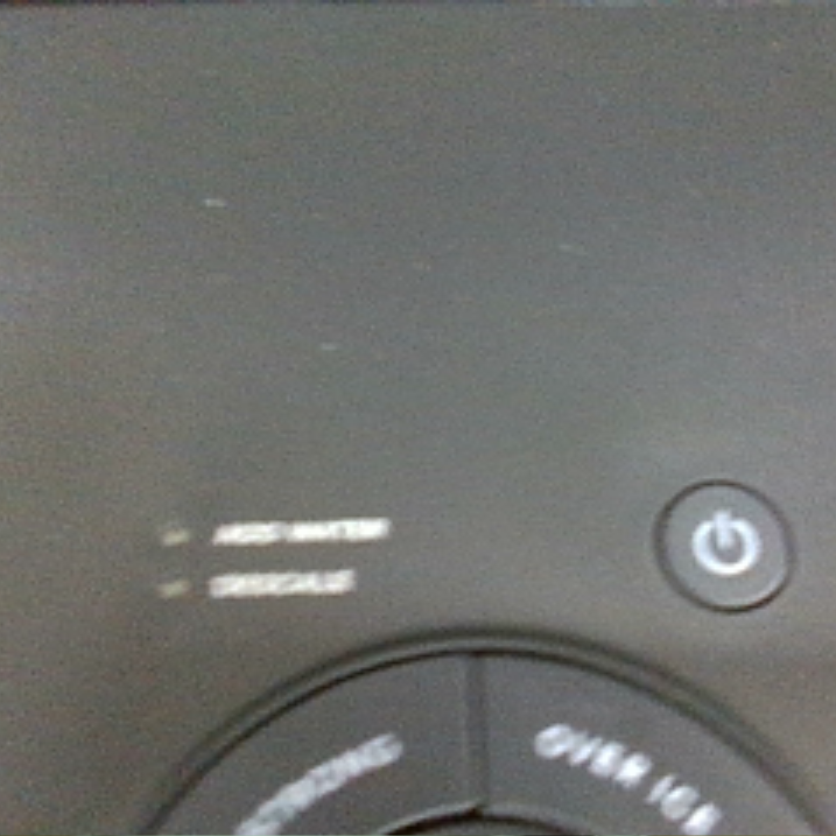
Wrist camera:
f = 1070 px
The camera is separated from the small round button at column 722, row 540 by 10 centimetres.
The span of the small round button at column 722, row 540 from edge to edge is 1 centimetre.
